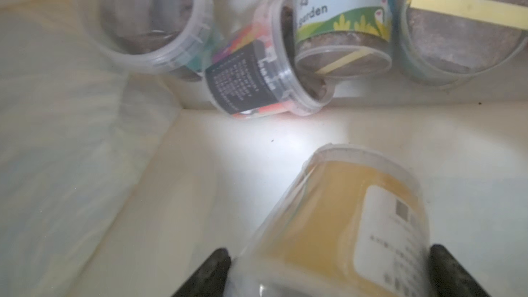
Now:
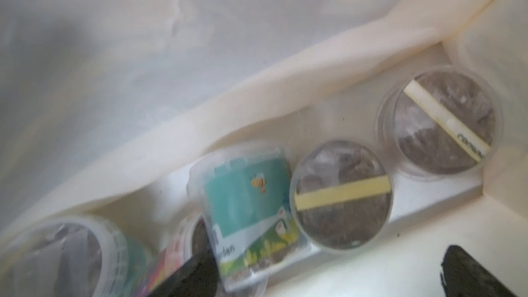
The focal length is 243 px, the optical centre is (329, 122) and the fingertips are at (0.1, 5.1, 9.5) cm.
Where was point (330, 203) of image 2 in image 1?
[451, 14]
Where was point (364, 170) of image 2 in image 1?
out of view
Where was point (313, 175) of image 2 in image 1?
out of view
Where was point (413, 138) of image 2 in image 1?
out of view
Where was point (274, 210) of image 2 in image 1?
out of view
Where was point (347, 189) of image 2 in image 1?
[479, 6]
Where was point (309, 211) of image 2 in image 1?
[423, 13]
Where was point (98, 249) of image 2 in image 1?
out of view
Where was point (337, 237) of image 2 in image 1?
[441, 55]
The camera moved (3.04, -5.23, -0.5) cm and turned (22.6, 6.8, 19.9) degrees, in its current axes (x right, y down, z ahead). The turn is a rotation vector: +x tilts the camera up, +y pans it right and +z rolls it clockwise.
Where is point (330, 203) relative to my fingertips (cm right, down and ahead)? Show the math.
Same point in image 1: (451, 14)
Lens distortion: small, but non-square pixels can throw off triangulation
Depth by eye ≈ 13.1 cm
Right of the camera ≈ 0.1 cm
Down from the camera ≈ 4.1 cm
Offset = (right, down, depth) - fingertips = (0.1, 4.1, 13.1) - (0.1, 5.1, 9.5) = (0.0, -1.0, 3.6) cm
Between the fingers? no
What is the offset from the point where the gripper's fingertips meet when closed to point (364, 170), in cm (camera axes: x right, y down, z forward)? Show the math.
Same point in image 1: out of view, so can't triangulate
Depth by eye ≈ 13.4 cm
Right of the camera ≈ 2.0 cm
Down from the camera ≈ 2.5 cm
Offset = (right, down, depth) - fingertips = (2.0, 2.5, 13.4) - (0.1, 5.1, 9.5) = (1.9, -2.6, 3.9) cm
Between the fingers? no
